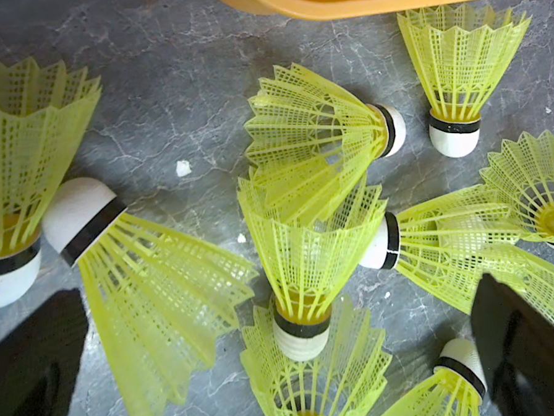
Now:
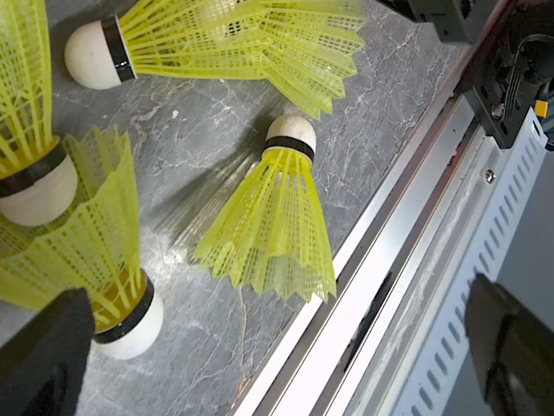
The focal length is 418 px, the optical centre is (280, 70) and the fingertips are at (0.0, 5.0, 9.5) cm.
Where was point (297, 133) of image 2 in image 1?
[471, 364]
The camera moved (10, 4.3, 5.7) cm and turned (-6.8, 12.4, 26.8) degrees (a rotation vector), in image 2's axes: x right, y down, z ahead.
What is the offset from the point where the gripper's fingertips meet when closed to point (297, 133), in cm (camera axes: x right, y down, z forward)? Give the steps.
In image 1: (471, 364)
Lens distortion: small
Without the rotation = (471, 364) rotated by (6.8, -12.4, -26.8) degrees = (448, 195)
Shift in x = 448 − 297 = 151 px
Pixels from centre = 448 − 280 = 168 px
Depth = (focal length × move right − pixels from centre × move ahead) / shift = (418 × 10 − 168 × 5.7) / 151 = (4180 − 957.6) / 151 = 3222.4 / 151 = 21.3 cm
Right of the camera ≈ 0.9 cm
Down from the camera ≈ 3.0 cm
Offset = (right, down, depth) − fingertips = (0.9, 3.0, 21.3) − (0.0, 5.0, 9.5) = (0.9, -2.0, 11.8) cm
Would closing now pinch that exact spot? no
